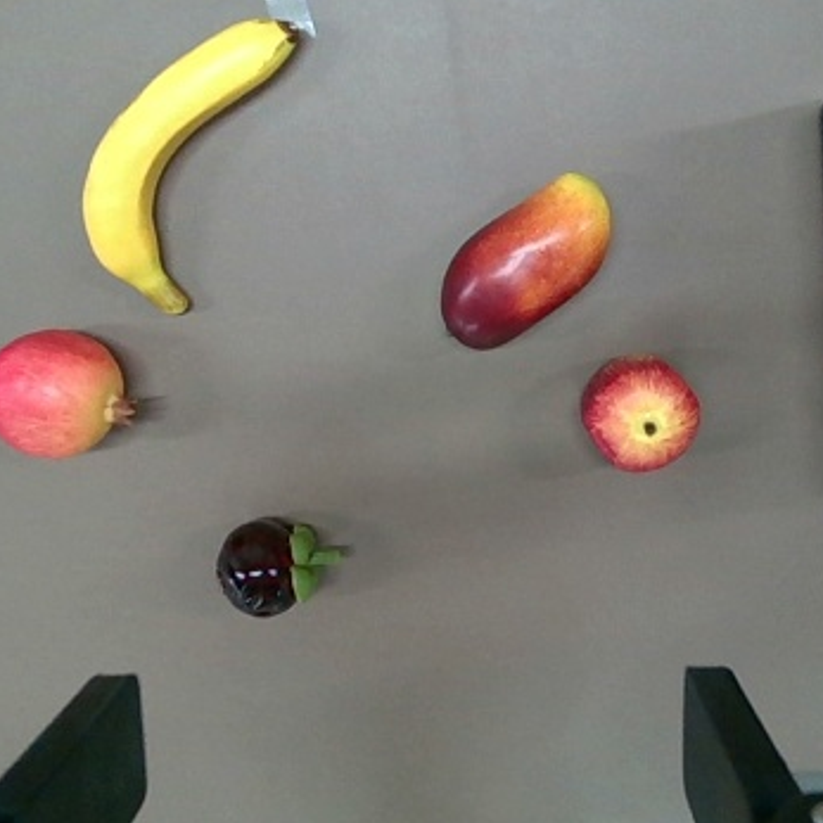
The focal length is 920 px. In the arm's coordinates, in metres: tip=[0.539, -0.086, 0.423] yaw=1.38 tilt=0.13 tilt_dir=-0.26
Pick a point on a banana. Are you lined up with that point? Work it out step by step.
Banana: pixel (245, 55)
Spot straight below the gripper: (463, 312)
Gap right in the picture: about -0.121 m
Gap up in the picture: about 0.148 m
Picture right, in the arm's axes = (cos(yaw), sin(yaw)) = (cos(1.38), sin(1.38)) = (0.190, 0.982)
Picture up, in the arm's axes = (-sin(yaw), cos(yaw)) = (-0.982, 0.190)
Move = gap right * picture right + gap up * picture up = -0.121 * (0.190, 0.982) + 0.148 * (-0.982, 0.190) = (-0.168, -0.091) m
New position = tip + move = (0.539, -0.086) + (-0.168, -0.091) = (0.371, -0.177) m
Length of the move = sqrt((-0.168)^2 + (-0.091)^2) = 0.191 m
Lined up (within 0.02 m)? 0.191 >= 0.02, so no
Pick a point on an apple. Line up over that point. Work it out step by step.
Apple: pixel (641, 411)
Spot straight below the gripper: (463, 312)
Gap right in the picture: about 0.102 m
Gap up in the picture: about -0.060 m
Picture right, in the arm's axes = (cos(yaw), sin(yaw)) = (cos(1.38), sin(1.38)) = (0.190, 0.982)
Picture up, in the arm's axes = (-sin(yaw), cos(yaw)) = (-0.982, 0.190)
Move = gap right * picture right + gap up * picture up = 0.102 * (0.190, 0.982) + (-0.060) * (-0.982, 0.190) = (0.078, 0.089) m
New position = tip + move = (0.539, -0.086) + (0.078, 0.089) = (0.617, 0.003) m
Length of the move = sqrt(0.078^2 + 0.089^2) = 0.118 m
Lined up to begin with (within 0.02 m)? 0.118 >= 0.02, so no
